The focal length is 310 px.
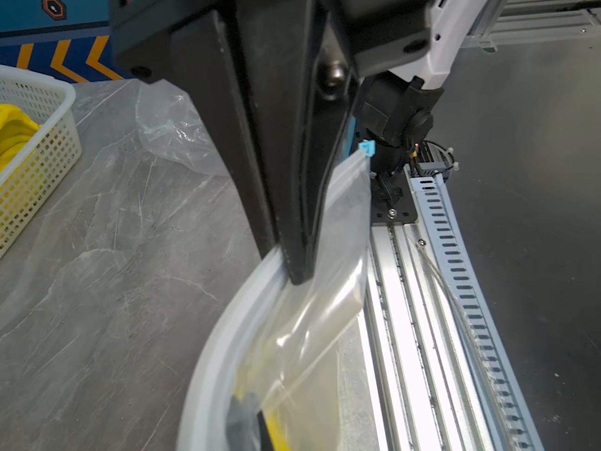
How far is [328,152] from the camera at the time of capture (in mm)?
106

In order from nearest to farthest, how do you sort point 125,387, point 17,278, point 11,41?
point 125,387
point 17,278
point 11,41

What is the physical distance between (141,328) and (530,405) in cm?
42.9

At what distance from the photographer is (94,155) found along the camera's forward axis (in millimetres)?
487

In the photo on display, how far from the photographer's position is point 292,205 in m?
0.093

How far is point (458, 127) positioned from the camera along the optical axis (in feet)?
1.830

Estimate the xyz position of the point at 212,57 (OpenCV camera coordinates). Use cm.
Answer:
(-2.5, -4.3, 8.4)

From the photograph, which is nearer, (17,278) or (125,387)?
(125,387)

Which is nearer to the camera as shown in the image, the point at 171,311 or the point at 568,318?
the point at 171,311

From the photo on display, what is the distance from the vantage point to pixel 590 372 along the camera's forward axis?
1.259 feet

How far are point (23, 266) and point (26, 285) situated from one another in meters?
0.031

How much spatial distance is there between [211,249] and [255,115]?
354 millimetres

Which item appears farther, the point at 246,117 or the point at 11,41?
the point at 11,41

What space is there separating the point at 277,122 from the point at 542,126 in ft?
2.021

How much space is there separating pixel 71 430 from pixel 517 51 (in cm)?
88.9

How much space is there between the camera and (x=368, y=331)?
0.384m

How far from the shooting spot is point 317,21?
0.082 m

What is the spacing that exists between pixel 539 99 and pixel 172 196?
24.12 inches

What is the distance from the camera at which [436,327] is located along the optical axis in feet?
1.289

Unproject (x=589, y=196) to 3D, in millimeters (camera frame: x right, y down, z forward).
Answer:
(378, -35, 501)

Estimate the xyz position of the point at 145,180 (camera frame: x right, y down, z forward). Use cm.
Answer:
(-25.0, -6.8, 46.9)

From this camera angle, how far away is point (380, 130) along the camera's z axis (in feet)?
1.303

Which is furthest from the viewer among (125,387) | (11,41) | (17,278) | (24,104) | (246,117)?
(11,41)
